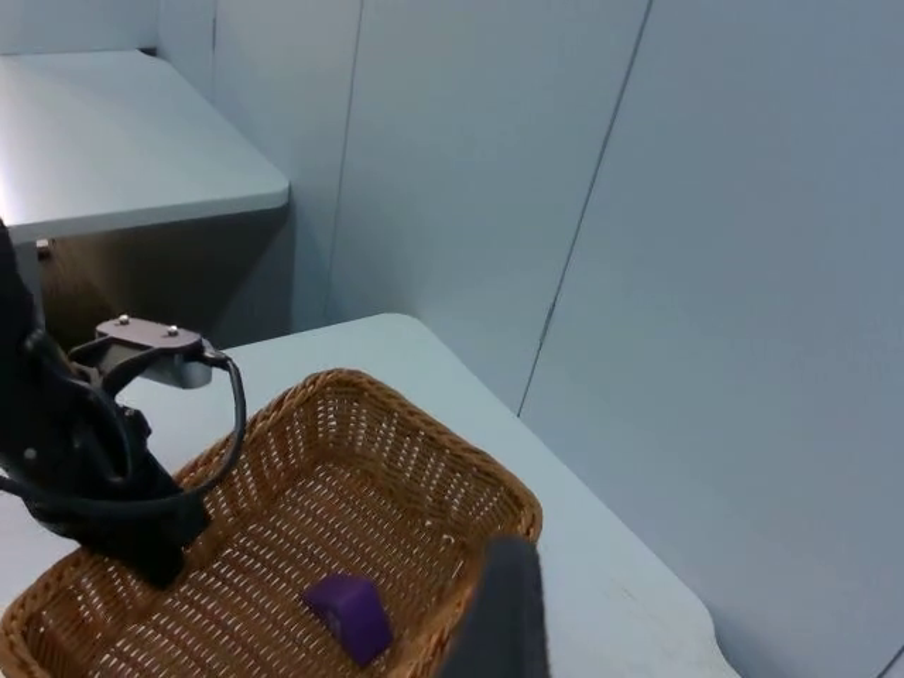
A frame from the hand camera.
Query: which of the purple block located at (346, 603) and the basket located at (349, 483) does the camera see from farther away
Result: basket
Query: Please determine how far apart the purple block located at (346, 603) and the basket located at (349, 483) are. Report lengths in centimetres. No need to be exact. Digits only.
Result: 15
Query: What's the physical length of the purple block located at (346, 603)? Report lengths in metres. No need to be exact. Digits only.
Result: 0.07
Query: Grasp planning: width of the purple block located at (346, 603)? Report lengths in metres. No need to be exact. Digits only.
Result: 0.04
